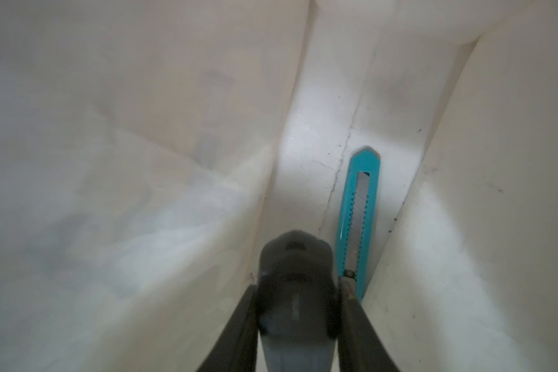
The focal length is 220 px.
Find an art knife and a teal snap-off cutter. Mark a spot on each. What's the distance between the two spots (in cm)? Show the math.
Art knife: pixel (366, 163), depth ≈ 18.2 cm
Teal snap-off cutter: pixel (358, 211), depth ≈ 19.0 cm
Difference in the image plane ≈ 3.9 cm
Depth difference = 19.0 − 18.2 = 0.8 cm
Straight-line distance = √(difference in the image plane² + depth difference²) = √(3.9² + 0.8²) = 4.0 cm
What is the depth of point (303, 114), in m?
0.192
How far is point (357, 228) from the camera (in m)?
0.193
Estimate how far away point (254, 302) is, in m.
0.084
